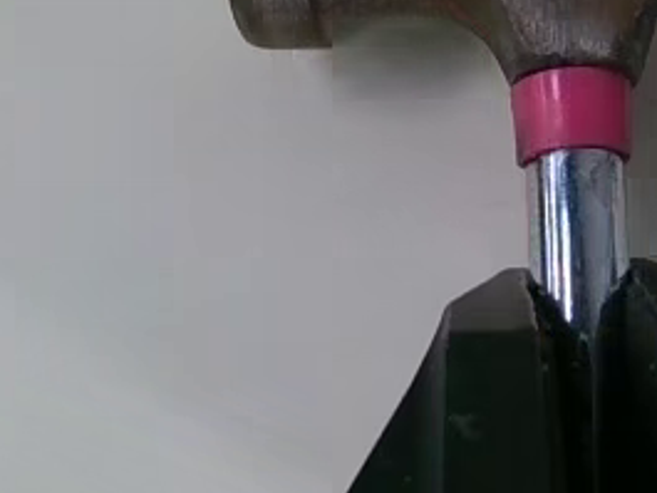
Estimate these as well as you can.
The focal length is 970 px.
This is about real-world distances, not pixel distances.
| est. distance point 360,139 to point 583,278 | 3.4 centimeters. |
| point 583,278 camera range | 9.2 centimeters. |
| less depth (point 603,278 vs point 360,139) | Point 603,278. |
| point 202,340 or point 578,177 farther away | Point 202,340. |
